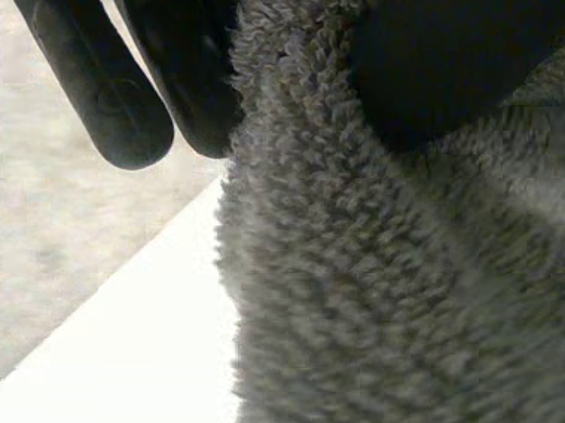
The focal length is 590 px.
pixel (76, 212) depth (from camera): 70.9 cm
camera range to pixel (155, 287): 63.2 cm
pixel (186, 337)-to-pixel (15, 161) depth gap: 17.3 cm
